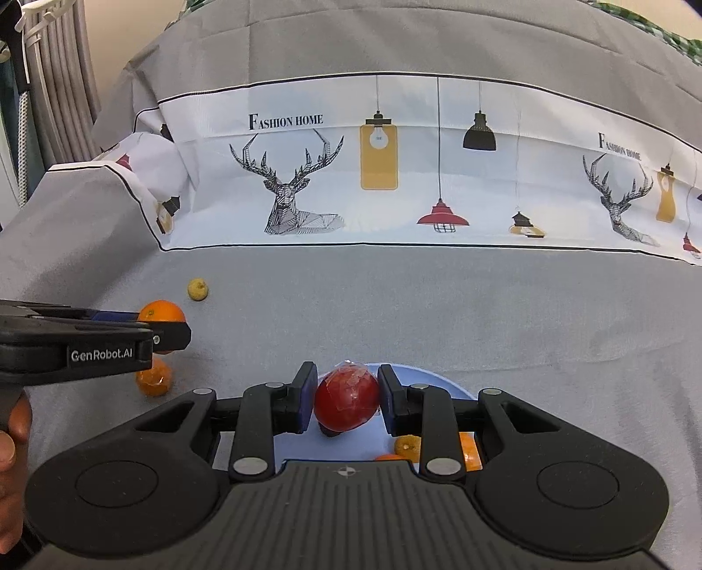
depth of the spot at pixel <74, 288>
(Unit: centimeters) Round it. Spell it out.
Thirty centimetres.
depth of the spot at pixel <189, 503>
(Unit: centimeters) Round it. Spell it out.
Four centimetres.
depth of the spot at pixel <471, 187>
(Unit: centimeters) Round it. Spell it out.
Fifty centimetres.
